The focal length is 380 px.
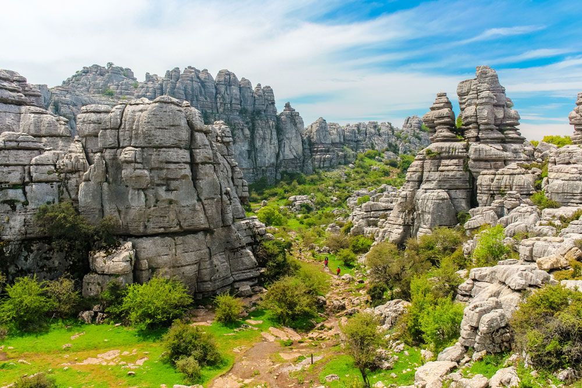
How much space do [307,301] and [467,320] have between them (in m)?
14.2

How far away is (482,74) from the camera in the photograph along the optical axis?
45.5 metres

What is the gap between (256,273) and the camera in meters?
34.8

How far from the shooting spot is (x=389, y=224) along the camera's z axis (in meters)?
44.9

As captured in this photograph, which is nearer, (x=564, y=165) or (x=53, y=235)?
(x=53, y=235)

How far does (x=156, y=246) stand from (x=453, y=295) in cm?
2133

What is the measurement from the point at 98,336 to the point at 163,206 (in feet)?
32.8

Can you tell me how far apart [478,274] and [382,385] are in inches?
340

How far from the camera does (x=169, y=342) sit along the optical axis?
2212 centimetres

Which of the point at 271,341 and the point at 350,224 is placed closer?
the point at 271,341

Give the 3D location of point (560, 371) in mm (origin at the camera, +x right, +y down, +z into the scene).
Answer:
(9128, 6019, 12930)

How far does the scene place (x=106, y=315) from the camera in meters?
26.4

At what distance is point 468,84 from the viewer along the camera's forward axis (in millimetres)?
46312

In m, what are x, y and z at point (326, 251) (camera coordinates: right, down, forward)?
(4.80, 7.72, 51.09)

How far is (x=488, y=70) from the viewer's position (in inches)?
1790

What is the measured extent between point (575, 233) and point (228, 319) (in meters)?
23.5

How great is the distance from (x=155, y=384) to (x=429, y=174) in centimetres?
3398

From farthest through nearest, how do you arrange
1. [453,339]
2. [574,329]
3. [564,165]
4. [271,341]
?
[564,165]
[271,341]
[453,339]
[574,329]

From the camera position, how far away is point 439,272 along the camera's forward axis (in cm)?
2702

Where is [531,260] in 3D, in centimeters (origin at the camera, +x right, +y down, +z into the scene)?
(1369, 382, 2175)

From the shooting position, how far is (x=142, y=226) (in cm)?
2931

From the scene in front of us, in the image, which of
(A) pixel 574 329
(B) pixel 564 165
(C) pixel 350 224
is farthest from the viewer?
(C) pixel 350 224

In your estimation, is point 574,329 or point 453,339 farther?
point 453,339
